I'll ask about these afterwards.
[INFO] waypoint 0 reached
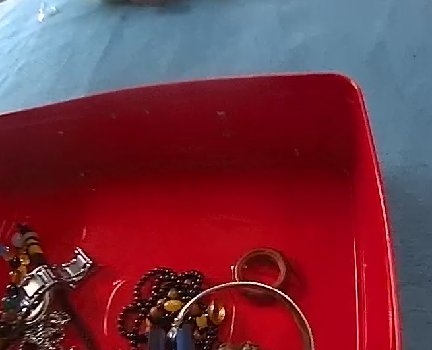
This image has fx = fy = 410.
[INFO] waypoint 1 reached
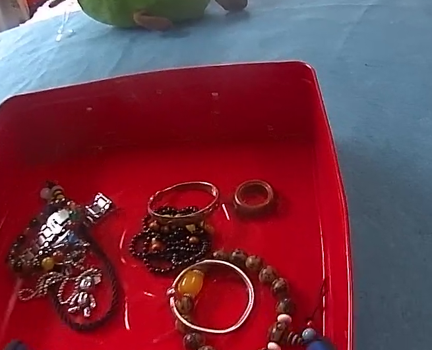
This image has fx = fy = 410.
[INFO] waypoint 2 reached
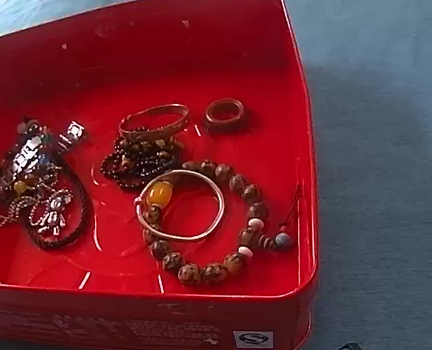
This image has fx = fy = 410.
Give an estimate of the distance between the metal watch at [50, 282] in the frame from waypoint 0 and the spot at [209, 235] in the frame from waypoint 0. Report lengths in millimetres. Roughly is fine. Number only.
94
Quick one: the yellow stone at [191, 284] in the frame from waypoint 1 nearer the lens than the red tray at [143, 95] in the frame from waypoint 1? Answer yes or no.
Yes
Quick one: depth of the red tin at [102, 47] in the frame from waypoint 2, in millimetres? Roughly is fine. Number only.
307
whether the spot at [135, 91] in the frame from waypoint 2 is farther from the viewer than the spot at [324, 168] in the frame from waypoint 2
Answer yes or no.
Yes
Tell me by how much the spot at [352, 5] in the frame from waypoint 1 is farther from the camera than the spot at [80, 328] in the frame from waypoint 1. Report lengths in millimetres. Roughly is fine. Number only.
270
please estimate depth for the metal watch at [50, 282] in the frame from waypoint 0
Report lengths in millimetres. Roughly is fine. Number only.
205
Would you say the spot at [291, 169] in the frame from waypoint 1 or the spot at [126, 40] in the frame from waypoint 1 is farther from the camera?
spot at [126, 40] in the frame from waypoint 1
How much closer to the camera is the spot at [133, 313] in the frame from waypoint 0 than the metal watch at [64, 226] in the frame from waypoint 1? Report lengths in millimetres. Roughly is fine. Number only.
58
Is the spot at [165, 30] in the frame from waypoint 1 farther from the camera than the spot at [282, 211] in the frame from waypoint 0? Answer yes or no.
Yes
